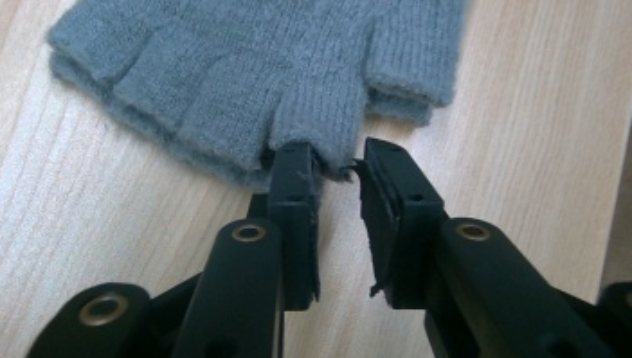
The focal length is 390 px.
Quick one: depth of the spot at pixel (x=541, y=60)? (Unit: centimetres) Approximately 15.2 cm.
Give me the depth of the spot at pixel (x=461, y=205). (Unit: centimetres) Approximately 13.8 cm.
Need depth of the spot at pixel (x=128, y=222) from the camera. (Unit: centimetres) Approximately 11.9 cm.
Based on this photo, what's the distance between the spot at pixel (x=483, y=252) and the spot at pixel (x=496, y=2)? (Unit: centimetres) Approximately 12.4 cm.
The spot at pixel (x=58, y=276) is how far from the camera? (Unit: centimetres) Approximately 11.3 cm.
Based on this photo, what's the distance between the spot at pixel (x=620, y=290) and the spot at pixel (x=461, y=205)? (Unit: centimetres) Approximately 7.5 cm.
